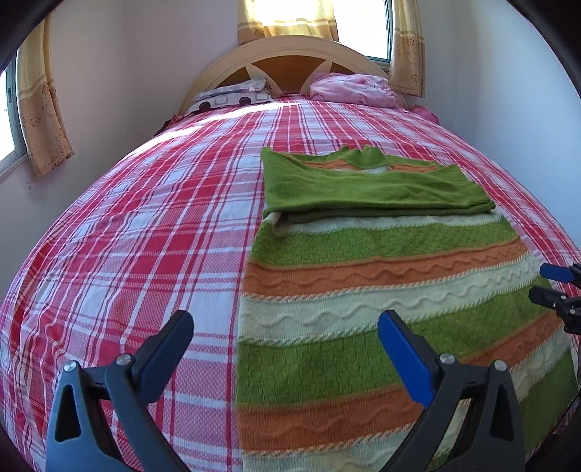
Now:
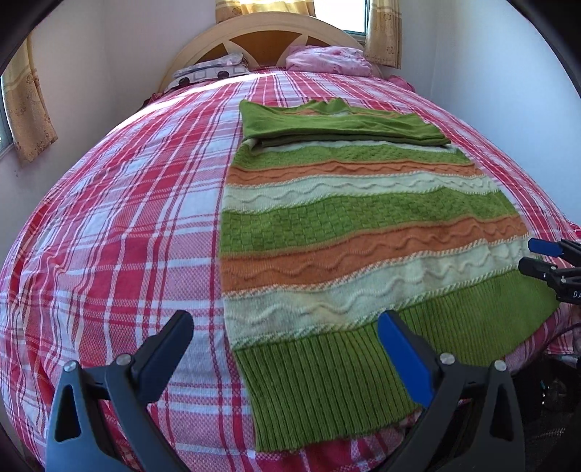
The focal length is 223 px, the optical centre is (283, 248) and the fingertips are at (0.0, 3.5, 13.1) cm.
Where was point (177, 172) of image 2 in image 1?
[184, 248]
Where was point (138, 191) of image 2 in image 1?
[139, 267]
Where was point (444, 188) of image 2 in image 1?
[497, 297]
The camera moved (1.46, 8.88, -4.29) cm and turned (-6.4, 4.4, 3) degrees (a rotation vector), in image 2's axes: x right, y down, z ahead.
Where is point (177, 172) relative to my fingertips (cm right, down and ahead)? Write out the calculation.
Same point in image 1: (184, 248)
Lens distortion: too large to triangulate
Depth ≈ 27.9 cm
Right of the camera ≈ -15.1 cm
Down from the camera ≈ -10.8 cm
From the fingertips = (right, down, depth) - fingertips = (-15.1, -10.8, 27.9) - (0.0, 3.5, 13.1) = (-15.1, -14.3, 14.8) cm
Would the fingertips close on that exact spot? no
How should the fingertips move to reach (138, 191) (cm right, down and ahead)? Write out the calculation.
Same point in image 1: (139, 267)
Lens distortion: too large to triangulate
Depth ≈ 25.9 cm
Right of the camera ≈ -20.5 cm
Down from the camera ≈ -8.1 cm
From the fingertips = (right, down, depth) - fingertips = (-20.5, -8.1, 25.9) - (0.0, 3.5, 13.1) = (-20.5, -11.6, 12.8) cm
Would the fingertips close on that exact spot? no
